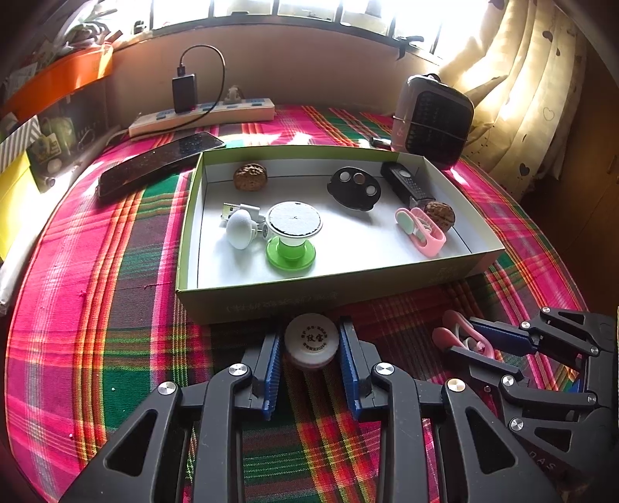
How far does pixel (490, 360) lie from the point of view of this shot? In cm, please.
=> ~9.8 cm
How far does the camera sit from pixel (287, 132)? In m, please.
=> ~0.308 m
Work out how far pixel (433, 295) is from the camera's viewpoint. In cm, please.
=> ~16.0 cm
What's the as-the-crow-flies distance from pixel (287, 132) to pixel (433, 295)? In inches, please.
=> ~11.3 in
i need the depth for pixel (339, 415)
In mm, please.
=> ~104 mm
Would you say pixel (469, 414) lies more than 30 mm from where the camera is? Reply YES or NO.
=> YES
